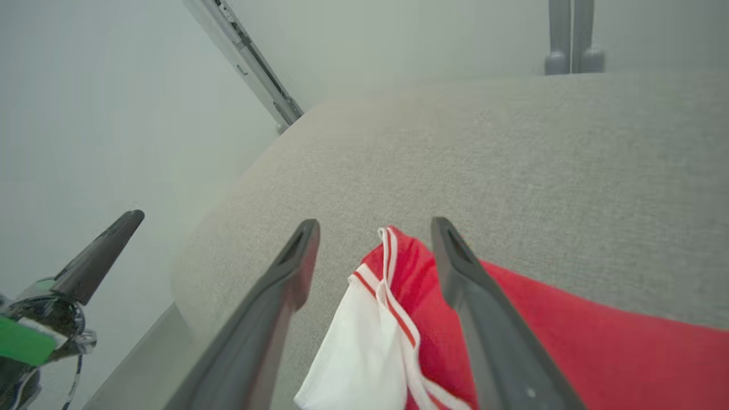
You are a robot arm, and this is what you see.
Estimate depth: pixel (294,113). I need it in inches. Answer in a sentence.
Looking through the camera, pixel (294,113) is about 50.9 inches away.
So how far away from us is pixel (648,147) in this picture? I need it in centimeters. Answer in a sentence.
The depth of pixel (648,147) is 21.6 centimeters.
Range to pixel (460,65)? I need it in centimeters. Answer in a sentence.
Pixel (460,65) lies at roughly 72.1 centimeters from the camera.
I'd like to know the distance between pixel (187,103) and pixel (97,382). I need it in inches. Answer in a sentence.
The actual distance between pixel (187,103) and pixel (97,382) is close to 33.4 inches.
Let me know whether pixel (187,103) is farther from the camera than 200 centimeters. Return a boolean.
False
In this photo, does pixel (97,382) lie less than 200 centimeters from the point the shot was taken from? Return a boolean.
True
